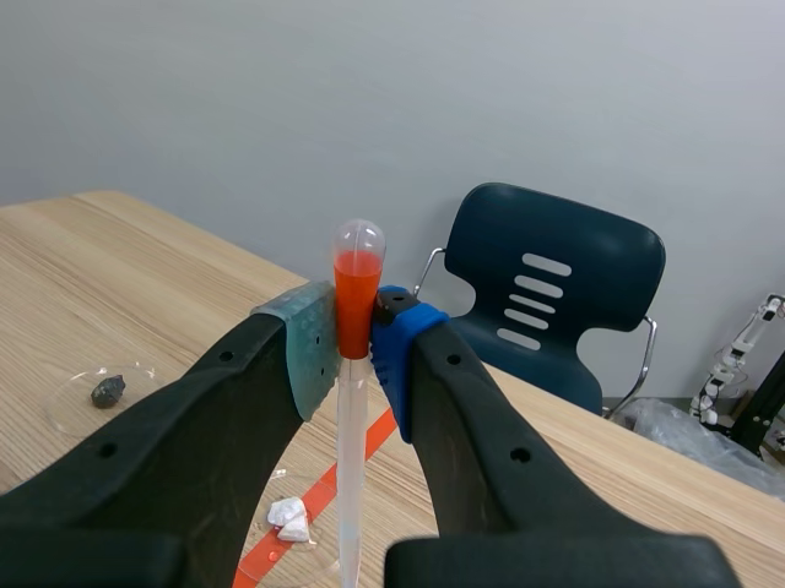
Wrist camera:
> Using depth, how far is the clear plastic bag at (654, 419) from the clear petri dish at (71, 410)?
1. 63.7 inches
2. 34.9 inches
1
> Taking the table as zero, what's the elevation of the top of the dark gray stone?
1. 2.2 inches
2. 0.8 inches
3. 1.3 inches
2
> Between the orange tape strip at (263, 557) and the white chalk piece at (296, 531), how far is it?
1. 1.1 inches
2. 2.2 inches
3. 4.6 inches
1
